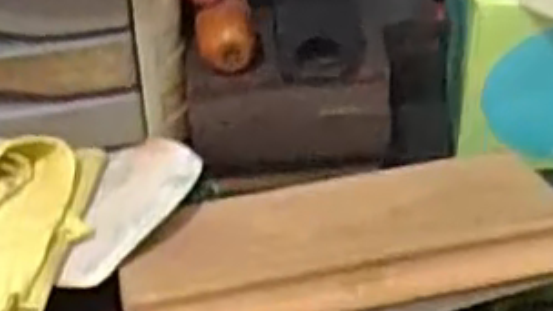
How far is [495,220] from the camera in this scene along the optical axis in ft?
1.65

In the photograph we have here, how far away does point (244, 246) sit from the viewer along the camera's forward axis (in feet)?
1.65

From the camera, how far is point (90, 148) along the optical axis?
56.7 cm

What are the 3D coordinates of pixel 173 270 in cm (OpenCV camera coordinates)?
(-4.5, 5.0, 48.9)

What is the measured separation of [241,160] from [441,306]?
0.12 meters

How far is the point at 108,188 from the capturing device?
1.835 feet

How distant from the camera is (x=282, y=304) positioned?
486 millimetres

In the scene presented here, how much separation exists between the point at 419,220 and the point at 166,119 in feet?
0.46

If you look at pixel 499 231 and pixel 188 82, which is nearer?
pixel 499 231

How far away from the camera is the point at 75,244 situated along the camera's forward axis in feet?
1.65

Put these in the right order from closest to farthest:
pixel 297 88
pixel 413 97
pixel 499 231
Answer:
pixel 499 231, pixel 297 88, pixel 413 97

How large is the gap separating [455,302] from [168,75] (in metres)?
0.18

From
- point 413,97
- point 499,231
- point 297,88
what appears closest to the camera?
point 499,231

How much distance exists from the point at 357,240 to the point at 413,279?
31 mm

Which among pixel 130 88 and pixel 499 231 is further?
pixel 130 88

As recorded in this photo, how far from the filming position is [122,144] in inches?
22.54

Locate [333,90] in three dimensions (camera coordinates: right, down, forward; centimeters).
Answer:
(2.8, -3.2, 55.3)

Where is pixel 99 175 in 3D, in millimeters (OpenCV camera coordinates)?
(-88, 10, 554)

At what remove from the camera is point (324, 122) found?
55.5cm

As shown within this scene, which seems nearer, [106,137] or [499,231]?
[499,231]

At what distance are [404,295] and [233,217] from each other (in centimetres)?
8.6

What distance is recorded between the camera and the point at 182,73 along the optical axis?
0.56 m

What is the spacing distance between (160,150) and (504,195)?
0.556 ft
